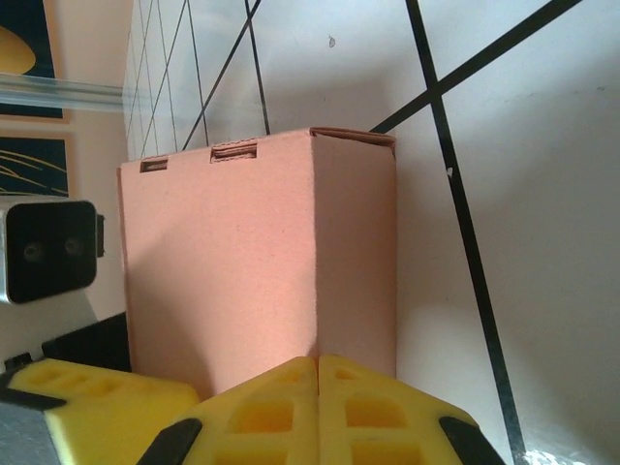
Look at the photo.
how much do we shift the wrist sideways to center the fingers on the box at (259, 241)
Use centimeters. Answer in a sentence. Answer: Measured sideways from the fingers, the position of the box at (259, 241) is 1.7 centimeters left.
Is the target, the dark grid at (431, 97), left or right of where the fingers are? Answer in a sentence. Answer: In the photo, the dark grid at (431, 97) is found to the right of the gripper.
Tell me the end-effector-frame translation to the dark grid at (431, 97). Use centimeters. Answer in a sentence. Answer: It's 3.1 centimeters right, 6.0 centimeters up and 4.1 centimeters forward in the gripper's frame.
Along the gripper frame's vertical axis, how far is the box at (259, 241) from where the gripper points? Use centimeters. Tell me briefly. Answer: It's 2.1 centimeters up.
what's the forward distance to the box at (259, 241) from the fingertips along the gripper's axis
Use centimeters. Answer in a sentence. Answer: Projected onto the approach axis, the distance from the fingertips to the box at (259, 241) comes to 3.1 centimeters.
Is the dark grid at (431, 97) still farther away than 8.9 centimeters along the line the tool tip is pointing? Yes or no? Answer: no
